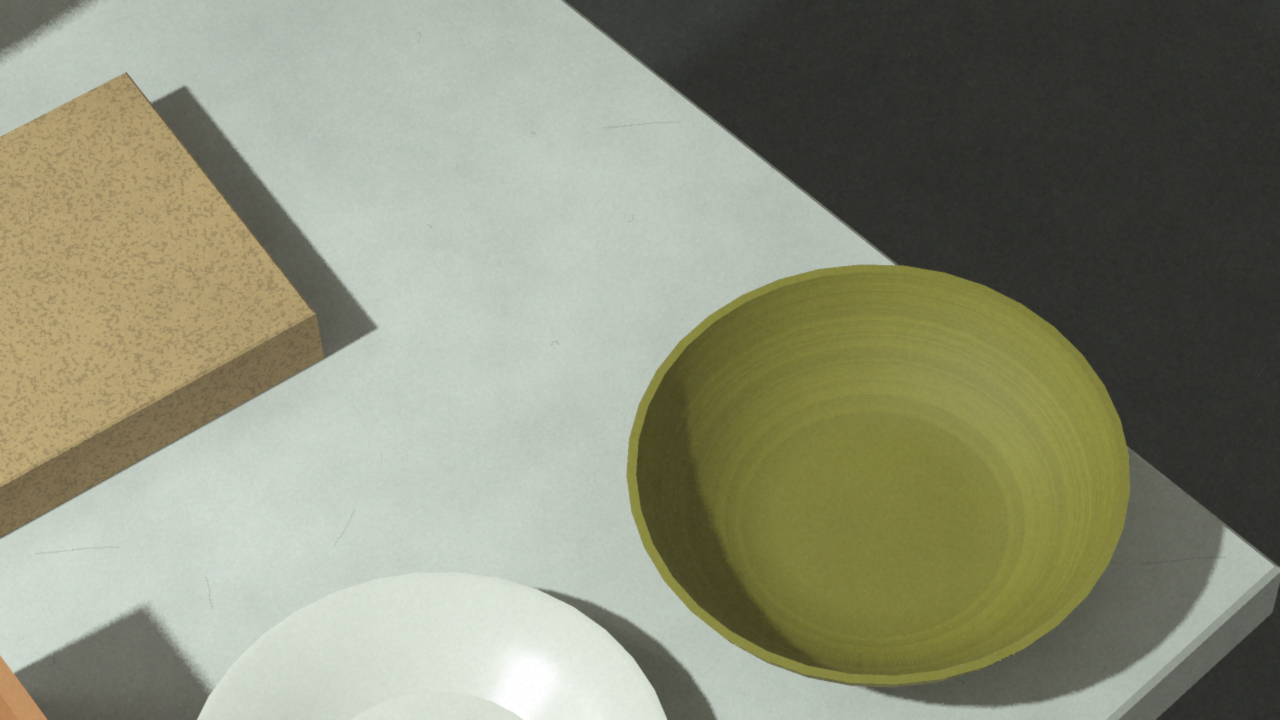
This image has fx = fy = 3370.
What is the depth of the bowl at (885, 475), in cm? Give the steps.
Actual size ≈ 15.4 cm
Edges: (626, 475), (1129, 475)
Apparent size = 1129 − 626 = 503 px
Distance = focal length × actual size / apparent size = 3370 × 15.4 / 503 = 103.2 cm
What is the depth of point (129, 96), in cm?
114.0
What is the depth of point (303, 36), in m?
1.188
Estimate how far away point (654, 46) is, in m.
2.246
